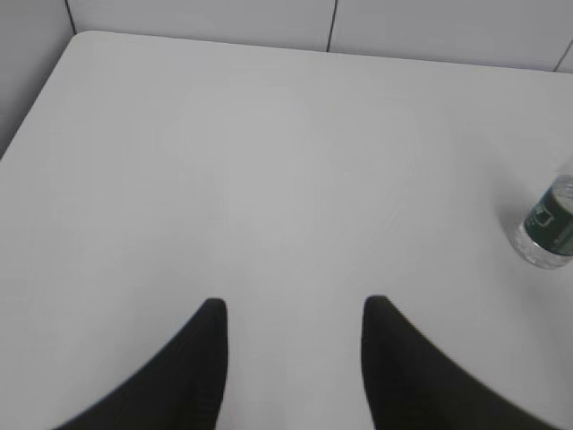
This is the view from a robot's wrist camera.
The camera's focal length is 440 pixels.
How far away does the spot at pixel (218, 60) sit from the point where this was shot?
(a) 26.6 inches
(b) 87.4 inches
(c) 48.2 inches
a
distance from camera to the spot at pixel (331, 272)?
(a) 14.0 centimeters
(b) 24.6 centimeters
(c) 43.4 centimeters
c
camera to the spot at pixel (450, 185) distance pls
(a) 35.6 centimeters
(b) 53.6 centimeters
b
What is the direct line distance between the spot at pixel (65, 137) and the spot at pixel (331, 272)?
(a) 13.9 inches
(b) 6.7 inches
a
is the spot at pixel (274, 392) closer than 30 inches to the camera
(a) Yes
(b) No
a
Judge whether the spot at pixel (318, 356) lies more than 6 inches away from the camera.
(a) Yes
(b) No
a
